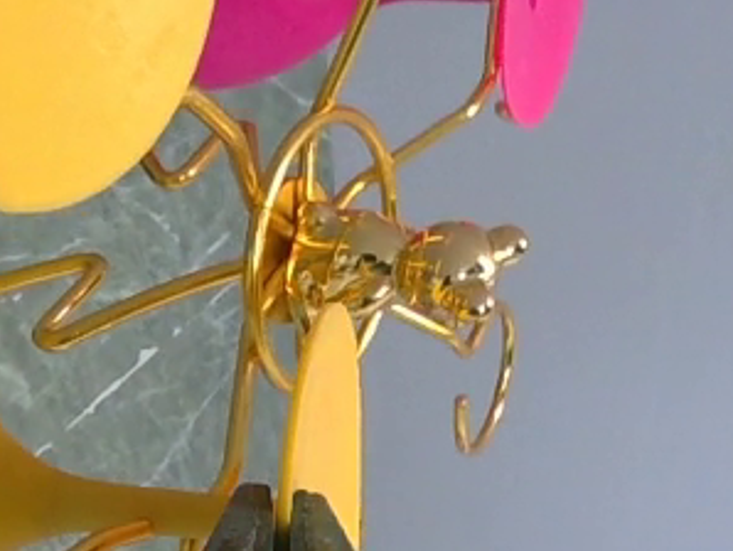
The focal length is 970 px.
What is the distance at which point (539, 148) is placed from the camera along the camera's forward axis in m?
0.772

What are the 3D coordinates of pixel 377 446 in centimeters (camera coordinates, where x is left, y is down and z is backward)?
(-1.1, 17.9, -99.7)

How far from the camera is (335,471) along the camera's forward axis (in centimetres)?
17.7

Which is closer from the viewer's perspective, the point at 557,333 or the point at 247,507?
the point at 247,507

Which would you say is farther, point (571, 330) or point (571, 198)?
point (571, 330)

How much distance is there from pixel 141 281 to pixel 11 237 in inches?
4.95

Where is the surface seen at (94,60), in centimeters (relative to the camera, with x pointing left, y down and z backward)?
(3.4, -2.7, -12.3)

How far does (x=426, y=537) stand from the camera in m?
1.020

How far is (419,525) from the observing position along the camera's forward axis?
3.343ft

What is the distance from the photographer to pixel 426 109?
0.801 meters

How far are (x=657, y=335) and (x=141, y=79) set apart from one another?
2.349 ft

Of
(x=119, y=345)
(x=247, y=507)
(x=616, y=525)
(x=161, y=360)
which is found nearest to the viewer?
(x=247, y=507)

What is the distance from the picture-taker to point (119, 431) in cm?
63.9

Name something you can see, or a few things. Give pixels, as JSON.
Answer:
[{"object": "gold wire wine glass rack", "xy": [380, 254]}]

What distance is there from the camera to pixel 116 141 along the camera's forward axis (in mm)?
128

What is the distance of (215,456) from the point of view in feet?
2.485

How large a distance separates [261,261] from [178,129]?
1.475ft

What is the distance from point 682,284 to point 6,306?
502 mm
